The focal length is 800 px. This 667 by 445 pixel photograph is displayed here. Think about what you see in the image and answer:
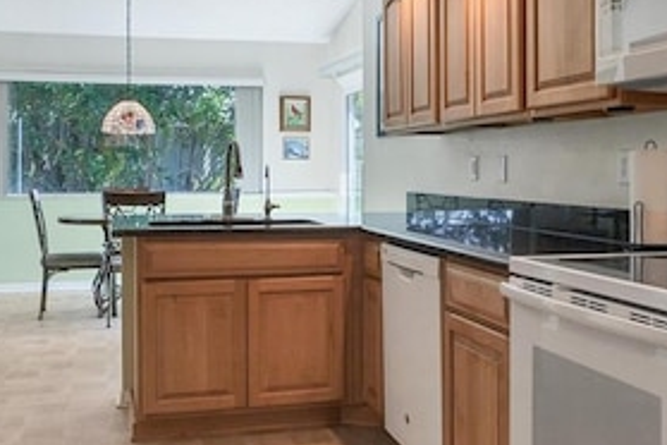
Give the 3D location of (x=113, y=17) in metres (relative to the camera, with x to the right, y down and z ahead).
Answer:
(-1.92, -1.79, 6.91)

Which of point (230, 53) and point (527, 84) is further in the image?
point (230, 53)

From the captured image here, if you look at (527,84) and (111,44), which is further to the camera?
(111,44)

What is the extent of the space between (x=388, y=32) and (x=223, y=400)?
1845 mm

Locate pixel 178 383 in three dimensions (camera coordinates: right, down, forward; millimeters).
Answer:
(-647, 667, 3361)

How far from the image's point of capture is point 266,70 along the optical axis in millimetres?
7730

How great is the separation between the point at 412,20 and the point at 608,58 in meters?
1.50

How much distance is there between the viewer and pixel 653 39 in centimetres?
192

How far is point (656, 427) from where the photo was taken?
1553mm

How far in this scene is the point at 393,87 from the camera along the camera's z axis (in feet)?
12.2

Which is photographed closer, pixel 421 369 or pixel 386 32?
pixel 421 369

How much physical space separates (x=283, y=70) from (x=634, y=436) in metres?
6.54

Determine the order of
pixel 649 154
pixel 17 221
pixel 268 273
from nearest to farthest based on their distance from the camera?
pixel 649 154 < pixel 268 273 < pixel 17 221

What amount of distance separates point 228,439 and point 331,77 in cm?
489

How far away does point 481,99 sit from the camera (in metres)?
2.85

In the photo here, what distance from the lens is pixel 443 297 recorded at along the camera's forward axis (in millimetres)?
2636

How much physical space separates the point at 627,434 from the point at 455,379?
94 cm

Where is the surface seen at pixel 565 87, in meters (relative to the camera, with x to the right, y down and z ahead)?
(0.69, -0.40, 2.36)

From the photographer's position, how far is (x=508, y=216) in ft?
10.8

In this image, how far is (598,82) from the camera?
2171 millimetres

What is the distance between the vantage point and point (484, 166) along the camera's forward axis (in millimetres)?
3548

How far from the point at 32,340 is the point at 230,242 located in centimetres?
264

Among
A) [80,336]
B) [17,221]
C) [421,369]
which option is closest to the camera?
[421,369]
